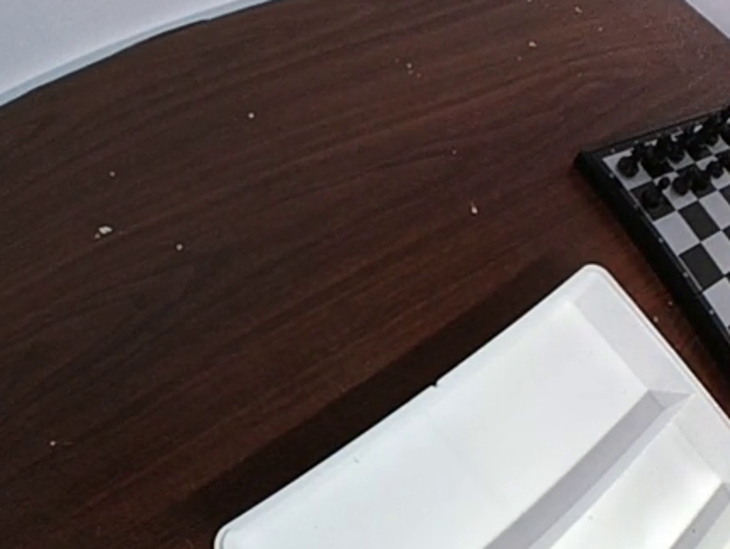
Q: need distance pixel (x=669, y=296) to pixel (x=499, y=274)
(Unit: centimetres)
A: About 13.5 centimetres, straight-line.
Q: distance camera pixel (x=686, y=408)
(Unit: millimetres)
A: Close to 312 millimetres.
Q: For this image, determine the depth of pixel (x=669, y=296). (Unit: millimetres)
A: 377 millimetres or so.
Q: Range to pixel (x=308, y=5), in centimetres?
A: Roughly 49.4 centimetres.
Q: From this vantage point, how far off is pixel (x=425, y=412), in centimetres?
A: 31.2 centimetres from the camera.
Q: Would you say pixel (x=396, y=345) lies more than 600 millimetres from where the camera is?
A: no
